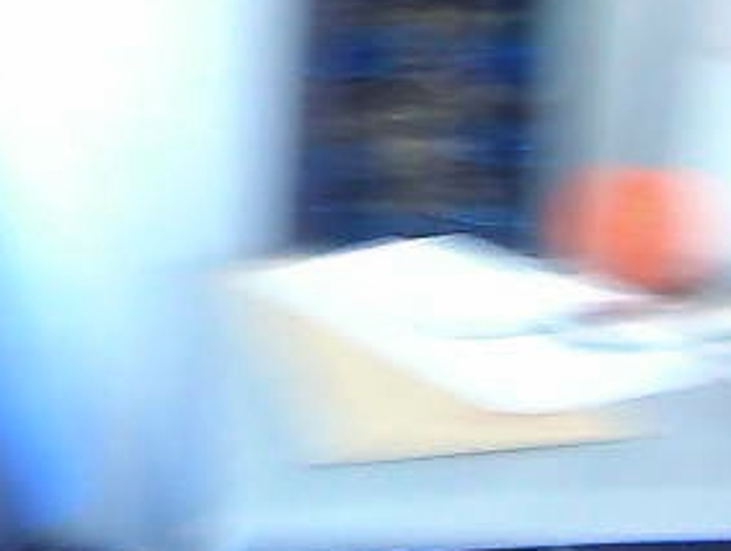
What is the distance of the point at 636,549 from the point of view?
0.487 m

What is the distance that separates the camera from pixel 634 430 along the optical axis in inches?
22.08

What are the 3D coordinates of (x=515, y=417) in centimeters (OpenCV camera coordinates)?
(6.8, 6.4, 56.0)

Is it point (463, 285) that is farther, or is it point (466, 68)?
point (466, 68)

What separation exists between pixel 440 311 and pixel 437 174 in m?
0.276

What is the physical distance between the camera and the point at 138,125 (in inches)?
38.53

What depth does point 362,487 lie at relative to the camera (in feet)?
1.621

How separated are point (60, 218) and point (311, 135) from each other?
243 millimetres

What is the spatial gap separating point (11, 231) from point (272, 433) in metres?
0.535

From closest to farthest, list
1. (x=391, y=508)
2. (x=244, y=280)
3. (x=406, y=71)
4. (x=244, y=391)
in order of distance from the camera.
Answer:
(x=391, y=508), (x=244, y=391), (x=244, y=280), (x=406, y=71)

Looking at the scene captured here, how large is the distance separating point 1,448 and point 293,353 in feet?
1.763

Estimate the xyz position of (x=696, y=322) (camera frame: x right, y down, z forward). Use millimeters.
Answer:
(181, 24, 677)

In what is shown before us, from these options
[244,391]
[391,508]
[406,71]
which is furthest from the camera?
[406,71]

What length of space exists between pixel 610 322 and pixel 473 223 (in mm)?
277

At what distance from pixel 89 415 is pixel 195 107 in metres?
0.297

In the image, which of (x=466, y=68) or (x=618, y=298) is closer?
(x=618, y=298)

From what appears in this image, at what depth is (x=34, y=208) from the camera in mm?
979

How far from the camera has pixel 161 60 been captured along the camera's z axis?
3.160 feet

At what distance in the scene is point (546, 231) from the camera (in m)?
0.947

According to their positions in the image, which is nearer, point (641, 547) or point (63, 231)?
point (641, 547)

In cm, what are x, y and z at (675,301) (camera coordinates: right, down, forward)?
(17.6, 1.3, 69.8)

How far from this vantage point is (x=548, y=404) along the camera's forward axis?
1.883 feet

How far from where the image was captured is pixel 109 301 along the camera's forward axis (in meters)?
1.027
